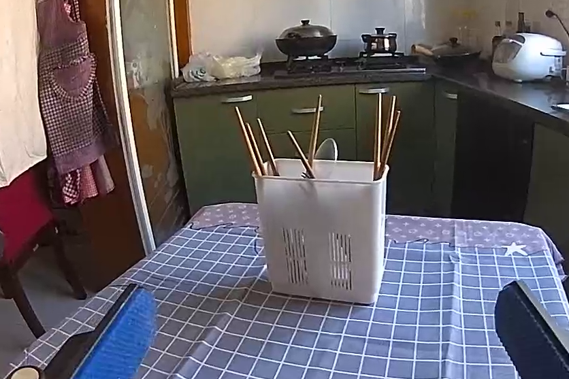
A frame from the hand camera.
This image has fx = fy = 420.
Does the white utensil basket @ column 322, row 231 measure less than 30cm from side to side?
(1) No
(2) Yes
2
